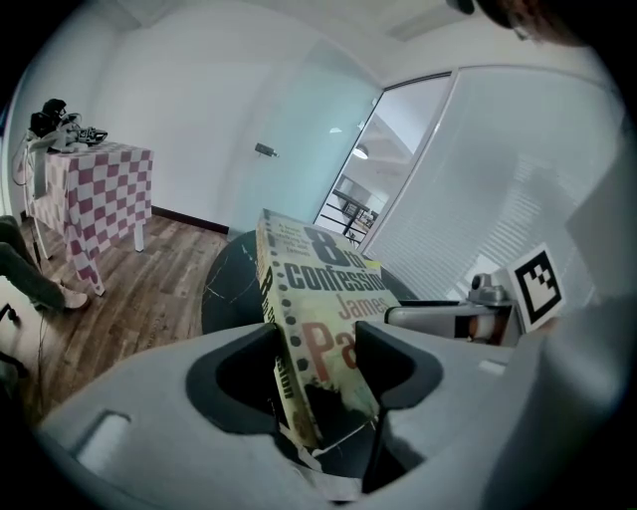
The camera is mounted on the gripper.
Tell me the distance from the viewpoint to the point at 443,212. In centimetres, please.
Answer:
Its depth is about 61.7 centimetres.
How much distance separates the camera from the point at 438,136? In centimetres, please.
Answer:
I'd say 64.1 centimetres.
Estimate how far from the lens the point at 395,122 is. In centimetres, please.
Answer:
Estimated at 151.3 centimetres.
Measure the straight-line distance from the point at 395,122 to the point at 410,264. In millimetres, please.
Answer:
Best guess: 2055 millimetres.
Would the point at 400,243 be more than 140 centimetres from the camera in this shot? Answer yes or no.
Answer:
No.
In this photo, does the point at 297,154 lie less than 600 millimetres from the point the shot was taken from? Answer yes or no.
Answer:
No.
